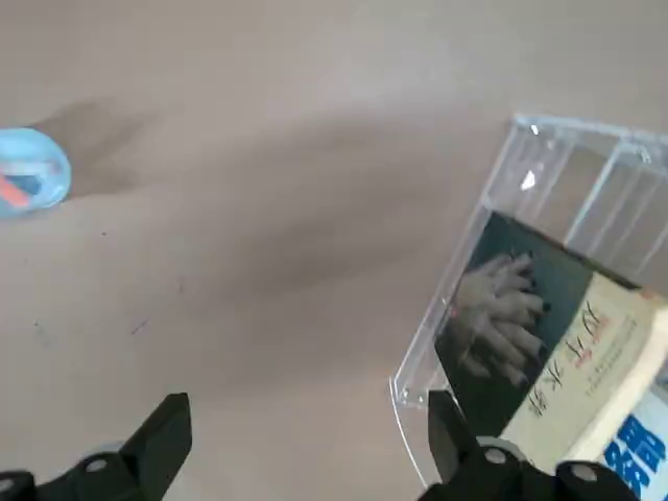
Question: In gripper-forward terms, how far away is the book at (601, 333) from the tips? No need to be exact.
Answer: The book at (601, 333): 8 centimeters.

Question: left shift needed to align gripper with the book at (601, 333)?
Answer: No

